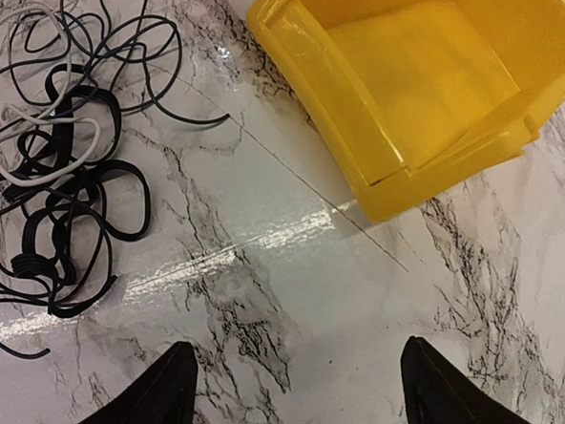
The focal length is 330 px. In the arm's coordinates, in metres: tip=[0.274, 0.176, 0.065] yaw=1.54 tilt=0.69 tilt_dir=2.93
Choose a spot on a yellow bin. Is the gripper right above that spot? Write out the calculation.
Yellow bin: pixel (425, 71)
Spot straight below the gripper: (282, 328)
Offset right in the picture: about 0.088 m
Offset up in the picture: about 0.145 m
Picture right, in the arm's axes = (cos(yaw), sin(yaw)) = (cos(1.54), sin(1.54)) = (0.031, 1.000)
Picture up, in the arm's axes = (-sin(yaw), cos(yaw)) = (-1.000, 0.031)
Move = offset right * picture right + offset up * picture up = 0.088 * (0.031, 1.000) + 0.145 * (-1.000, 0.031) = (-0.142, 0.092) m
New position = tip + move = (0.274, 0.176) + (-0.142, 0.092) = (0.132, 0.268) m
Distance to move = sqrt((-0.142)^2 + 0.092^2) = 0.169 m
Lined up (within 0.02 m)? 0.169 >= 0.02, so no
